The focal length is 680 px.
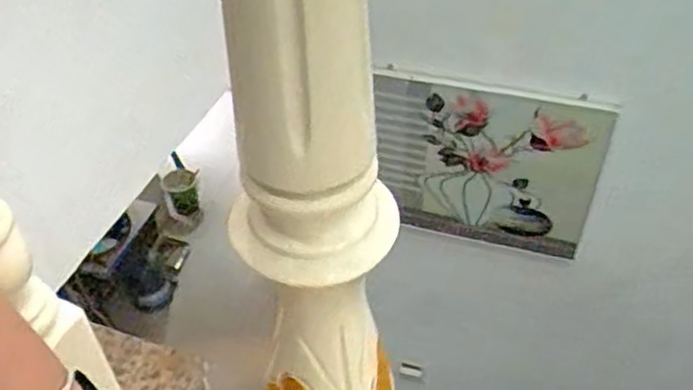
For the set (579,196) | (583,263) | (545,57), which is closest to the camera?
(545,57)

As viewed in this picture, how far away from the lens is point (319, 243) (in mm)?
206

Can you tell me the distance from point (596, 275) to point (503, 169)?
0.444 meters

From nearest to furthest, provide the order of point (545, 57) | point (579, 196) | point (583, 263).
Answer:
point (545, 57), point (579, 196), point (583, 263)

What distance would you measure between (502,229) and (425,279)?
33.0cm

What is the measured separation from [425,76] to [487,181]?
33.2 cm

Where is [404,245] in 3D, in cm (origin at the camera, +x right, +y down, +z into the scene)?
(16.4, 14.5, 193.2)

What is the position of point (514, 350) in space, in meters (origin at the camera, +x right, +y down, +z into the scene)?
(0.529, 0.490, 2.132)

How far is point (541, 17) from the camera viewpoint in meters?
1.313

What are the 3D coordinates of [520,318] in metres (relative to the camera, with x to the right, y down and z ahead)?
(0.516, 0.366, 2.009)

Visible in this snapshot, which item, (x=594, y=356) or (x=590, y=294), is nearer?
(x=590, y=294)

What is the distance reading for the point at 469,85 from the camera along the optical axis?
148.2cm

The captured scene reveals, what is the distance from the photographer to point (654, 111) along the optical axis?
57.45 inches

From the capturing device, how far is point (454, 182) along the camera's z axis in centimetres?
170.6

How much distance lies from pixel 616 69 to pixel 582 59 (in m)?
0.072

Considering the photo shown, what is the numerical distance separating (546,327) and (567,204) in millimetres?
526

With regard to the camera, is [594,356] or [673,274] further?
[594,356]

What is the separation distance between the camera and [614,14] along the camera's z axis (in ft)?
4.204

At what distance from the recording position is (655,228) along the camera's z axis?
66.55 inches

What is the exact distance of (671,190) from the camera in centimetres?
160.8

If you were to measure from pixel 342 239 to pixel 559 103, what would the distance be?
1.335 meters

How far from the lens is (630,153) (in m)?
1.562

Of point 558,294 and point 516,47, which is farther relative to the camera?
point 558,294
